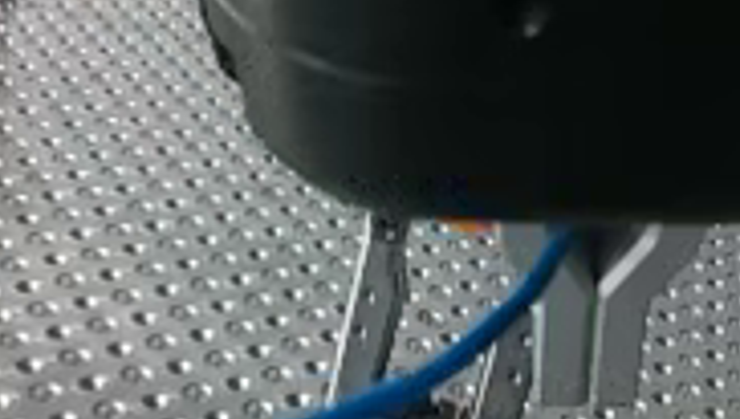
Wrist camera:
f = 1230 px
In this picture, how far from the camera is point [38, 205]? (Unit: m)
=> 0.478
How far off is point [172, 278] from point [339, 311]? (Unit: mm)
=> 60
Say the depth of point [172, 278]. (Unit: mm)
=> 450
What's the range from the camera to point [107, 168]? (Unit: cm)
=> 51.4
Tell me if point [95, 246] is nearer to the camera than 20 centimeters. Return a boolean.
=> False
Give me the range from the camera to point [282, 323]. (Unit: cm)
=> 44.0
